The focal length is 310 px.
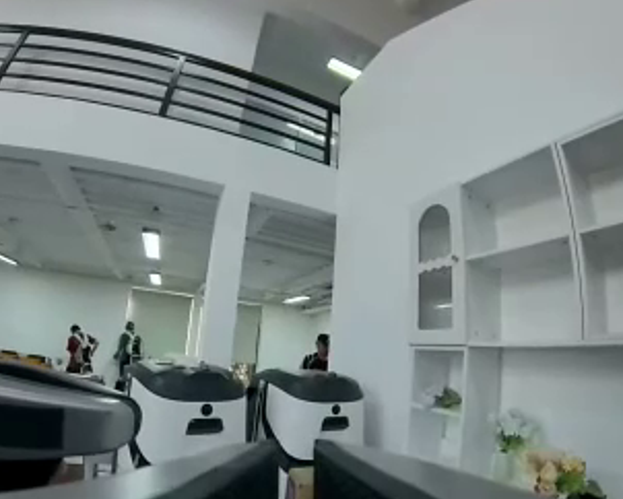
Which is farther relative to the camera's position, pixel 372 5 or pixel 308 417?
pixel 372 5

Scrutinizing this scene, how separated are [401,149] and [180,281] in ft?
15.711

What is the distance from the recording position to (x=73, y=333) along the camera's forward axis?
467.5 centimetres

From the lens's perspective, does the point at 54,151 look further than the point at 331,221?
No

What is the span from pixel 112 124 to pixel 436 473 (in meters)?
2.679

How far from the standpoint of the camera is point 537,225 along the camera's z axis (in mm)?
1113

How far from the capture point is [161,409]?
3.600 ft

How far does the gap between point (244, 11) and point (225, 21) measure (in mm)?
352

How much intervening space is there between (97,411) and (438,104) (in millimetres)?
2114

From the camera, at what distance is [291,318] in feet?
18.545

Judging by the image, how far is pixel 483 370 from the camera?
1.047 metres

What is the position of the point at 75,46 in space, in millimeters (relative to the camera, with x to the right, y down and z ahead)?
(-2142, -1967, 2232)

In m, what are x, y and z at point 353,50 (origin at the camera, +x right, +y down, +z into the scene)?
(0.575, -2.662, 3.856)

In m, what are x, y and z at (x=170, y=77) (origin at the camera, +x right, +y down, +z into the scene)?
(-1.262, -1.607, 2.552)

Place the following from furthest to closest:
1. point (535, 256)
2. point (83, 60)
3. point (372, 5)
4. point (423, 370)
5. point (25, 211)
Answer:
point (372, 5) → point (25, 211) → point (83, 60) → point (423, 370) → point (535, 256)

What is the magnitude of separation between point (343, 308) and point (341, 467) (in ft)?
7.450

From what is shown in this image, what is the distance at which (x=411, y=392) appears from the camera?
1200 millimetres

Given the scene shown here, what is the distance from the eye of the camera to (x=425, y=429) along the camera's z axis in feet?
3.907

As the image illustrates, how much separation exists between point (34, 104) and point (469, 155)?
9.729ft

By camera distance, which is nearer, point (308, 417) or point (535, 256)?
point (535, 256)

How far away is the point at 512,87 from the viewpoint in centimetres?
129.7

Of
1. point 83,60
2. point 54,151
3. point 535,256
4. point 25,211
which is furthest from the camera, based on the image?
point 25,211

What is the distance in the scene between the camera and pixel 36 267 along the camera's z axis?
500.4 cm
